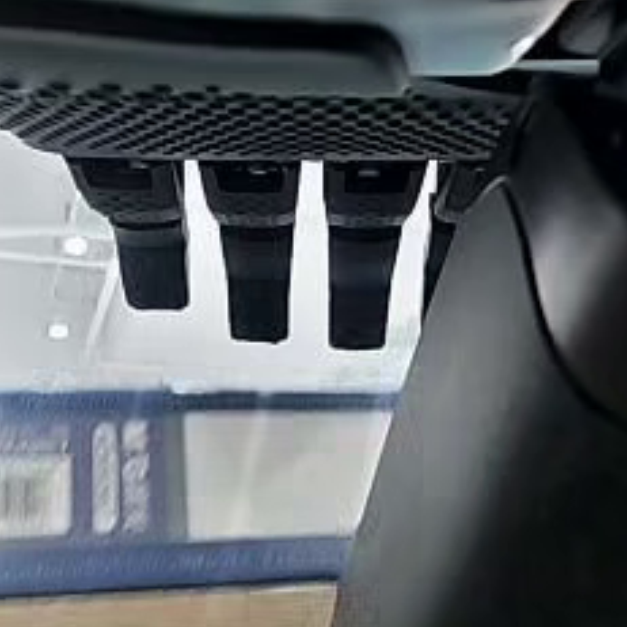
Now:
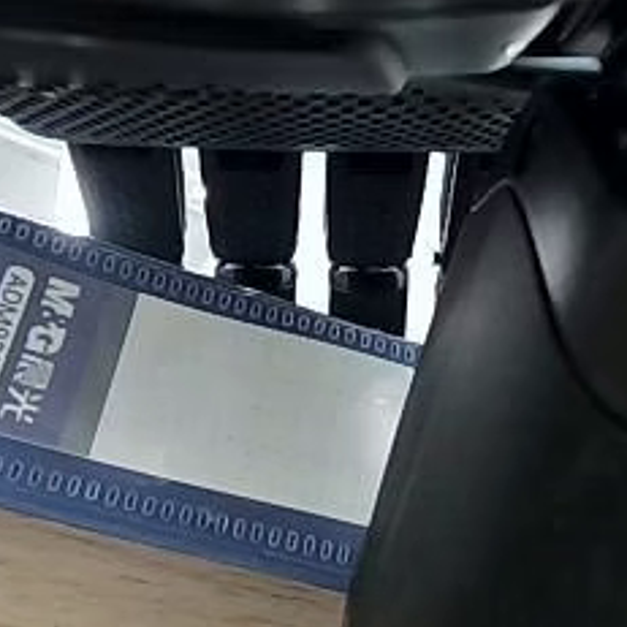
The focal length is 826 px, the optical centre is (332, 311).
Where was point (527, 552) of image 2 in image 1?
on the gripper
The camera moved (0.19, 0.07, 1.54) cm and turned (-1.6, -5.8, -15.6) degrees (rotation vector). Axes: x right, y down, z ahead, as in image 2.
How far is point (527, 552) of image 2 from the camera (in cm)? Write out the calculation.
Same point in image 1: it moves with the camera, so can't triangulate
Depth ≈ 6.0 cm
